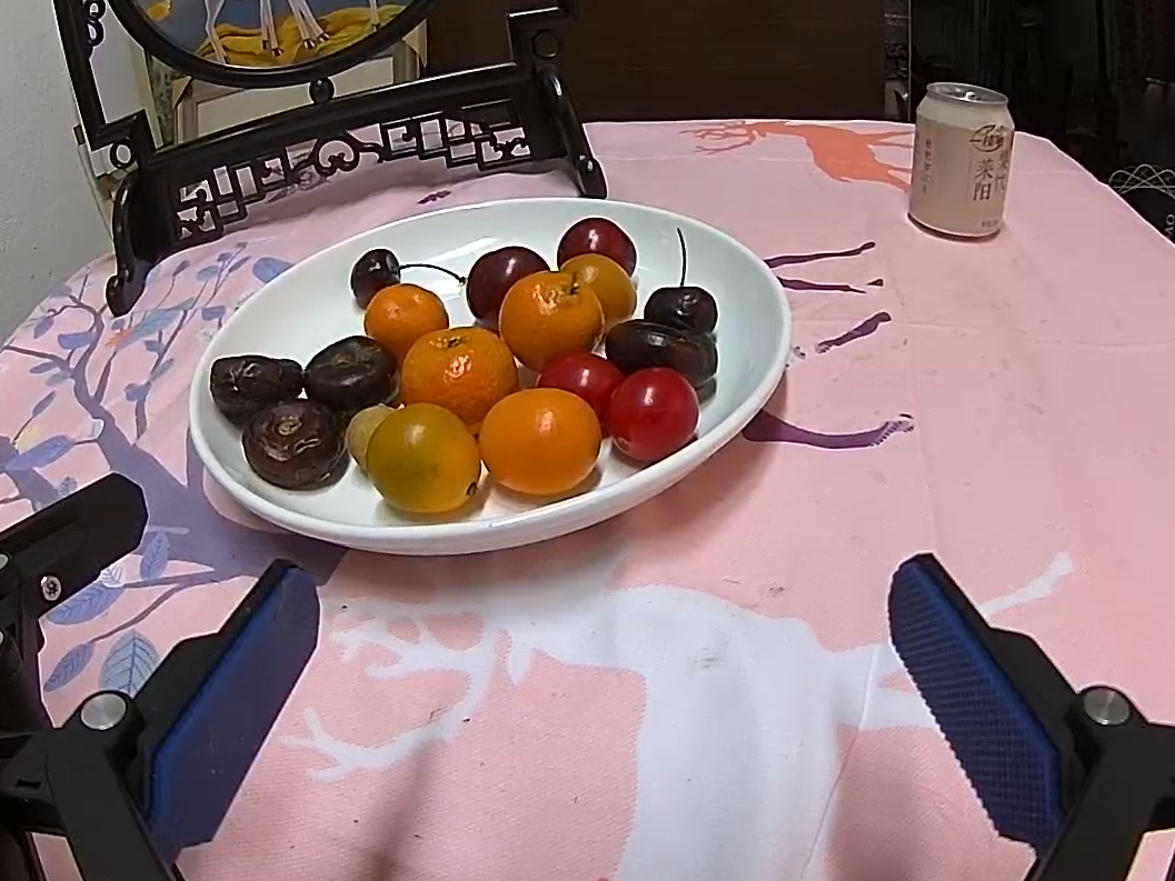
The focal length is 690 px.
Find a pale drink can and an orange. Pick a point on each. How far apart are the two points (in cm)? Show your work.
Pale drink can: pixel (965, 122), depth: about 34.7 cm
Orange: pixel (539, 438), depth: about 21.3 cm
Offset in the image plane: about 28.6 cm
Depth offset = 34.7 - 21.3 = 13.4 cm
Distance = sqrt(offset in the image plane^2 + depth offset^2) = sqrt(28.6^2 + 13.4^2) = 31.6 cm
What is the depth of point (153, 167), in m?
0.445
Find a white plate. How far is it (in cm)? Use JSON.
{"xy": [305, 308], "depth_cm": 33.3}
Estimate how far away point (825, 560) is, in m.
0.204
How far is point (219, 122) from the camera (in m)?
1.247
